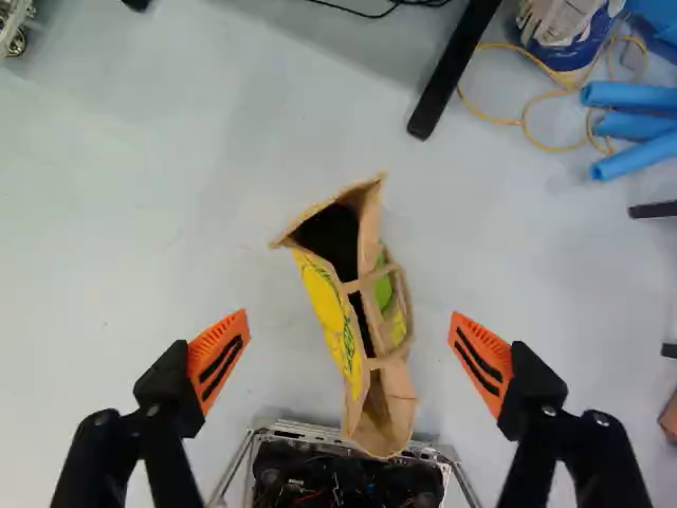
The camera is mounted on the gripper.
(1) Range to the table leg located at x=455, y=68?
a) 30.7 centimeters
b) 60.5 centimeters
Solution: b
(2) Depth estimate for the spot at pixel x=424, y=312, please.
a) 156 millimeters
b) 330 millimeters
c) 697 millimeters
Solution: c
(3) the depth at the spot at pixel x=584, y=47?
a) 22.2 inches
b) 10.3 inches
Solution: a
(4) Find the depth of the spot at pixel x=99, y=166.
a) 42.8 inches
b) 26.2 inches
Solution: b
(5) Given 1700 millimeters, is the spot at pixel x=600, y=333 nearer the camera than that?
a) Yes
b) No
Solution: a
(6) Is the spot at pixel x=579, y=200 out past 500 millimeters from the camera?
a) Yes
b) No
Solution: a
